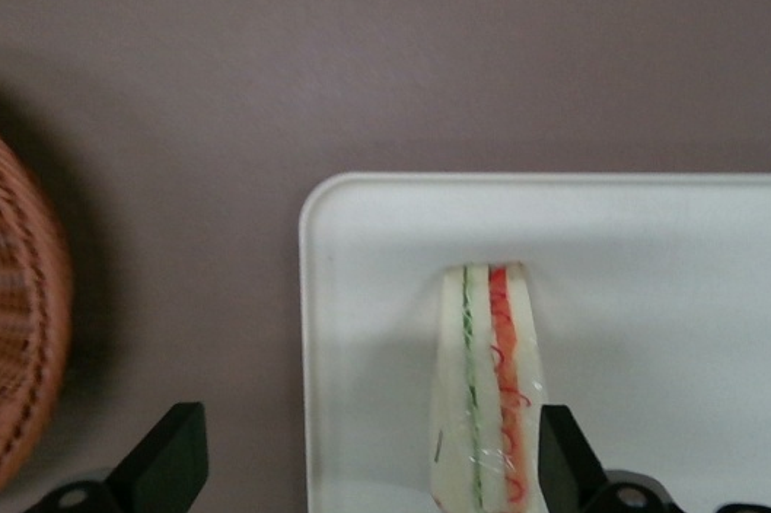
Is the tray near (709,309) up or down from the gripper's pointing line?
down
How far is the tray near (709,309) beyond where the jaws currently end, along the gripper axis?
0.179 metres
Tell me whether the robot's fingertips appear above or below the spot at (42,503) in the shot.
above
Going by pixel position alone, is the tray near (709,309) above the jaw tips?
yes
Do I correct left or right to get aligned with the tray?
right
